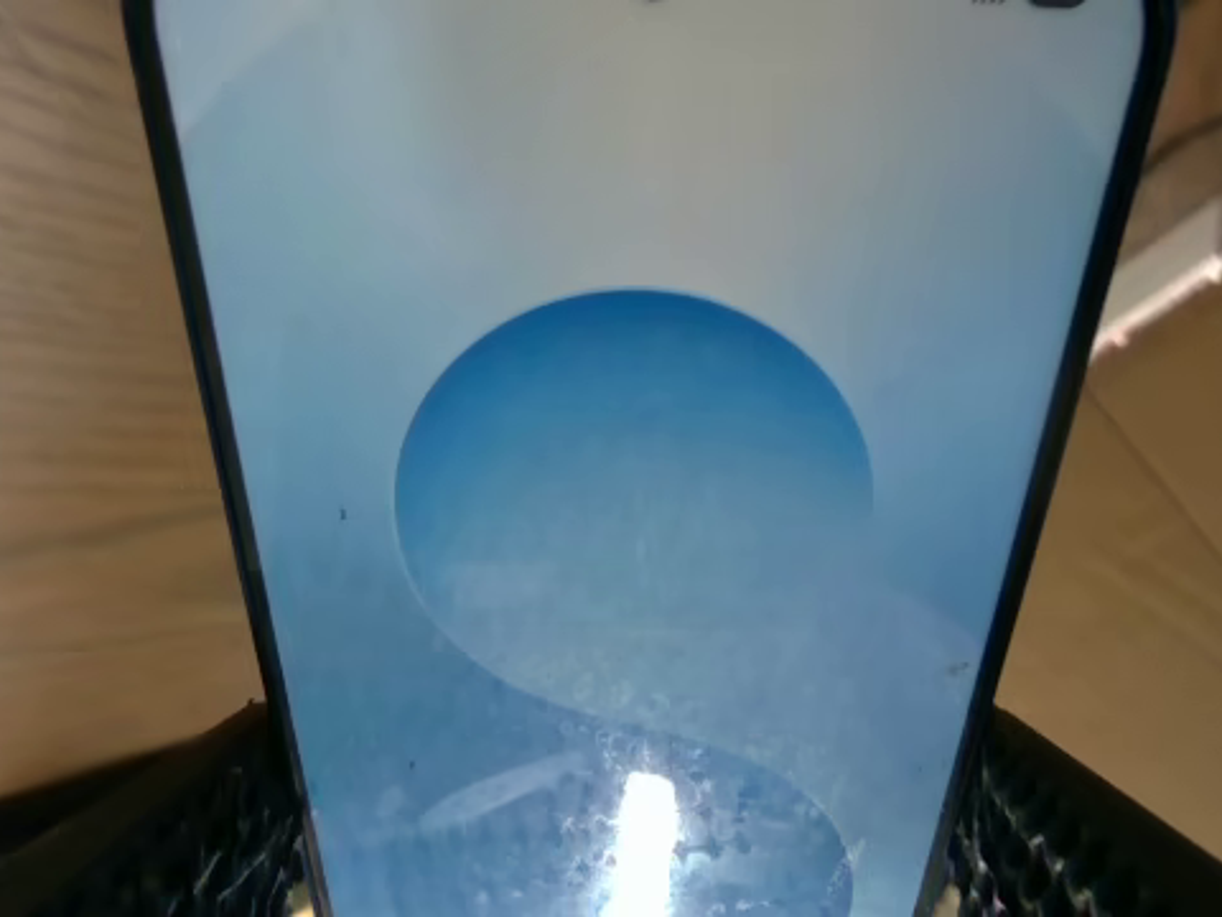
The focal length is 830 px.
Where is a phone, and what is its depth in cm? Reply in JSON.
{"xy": [642, 263], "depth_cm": 6.7}
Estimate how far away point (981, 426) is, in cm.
7.4
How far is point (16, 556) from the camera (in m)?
0.17
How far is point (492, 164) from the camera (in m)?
0.06
